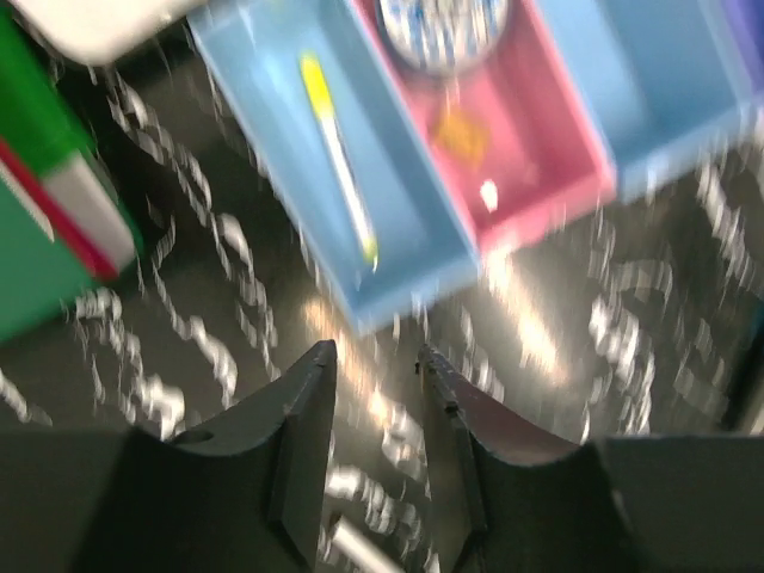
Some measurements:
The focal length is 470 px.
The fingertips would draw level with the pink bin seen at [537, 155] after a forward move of seventeen centimetres.
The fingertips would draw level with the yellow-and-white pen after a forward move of seventeen centimetres.
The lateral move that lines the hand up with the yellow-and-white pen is three centimetres left.
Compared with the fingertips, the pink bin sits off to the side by ten centimetres right.
